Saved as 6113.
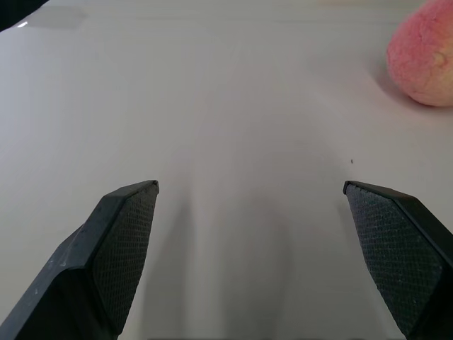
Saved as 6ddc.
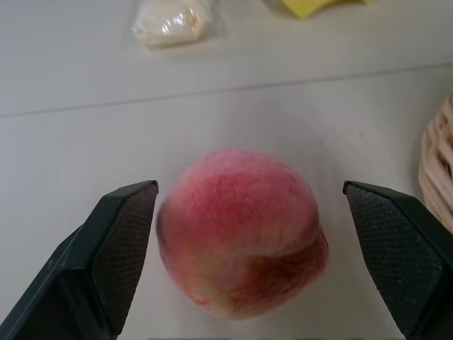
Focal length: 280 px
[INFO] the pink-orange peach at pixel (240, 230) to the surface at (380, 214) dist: 4 centimetres
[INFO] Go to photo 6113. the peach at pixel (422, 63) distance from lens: 16 centimetres
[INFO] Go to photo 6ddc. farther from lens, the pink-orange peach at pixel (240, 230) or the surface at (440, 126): the surface at (440, 126)
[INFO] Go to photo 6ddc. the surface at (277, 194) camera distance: 9 centimetres
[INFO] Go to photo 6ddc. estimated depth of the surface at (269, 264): 9 centimetres
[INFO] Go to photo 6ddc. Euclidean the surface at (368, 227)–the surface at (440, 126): 10 centimetres
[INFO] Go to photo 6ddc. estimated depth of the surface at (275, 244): 8 centimetres
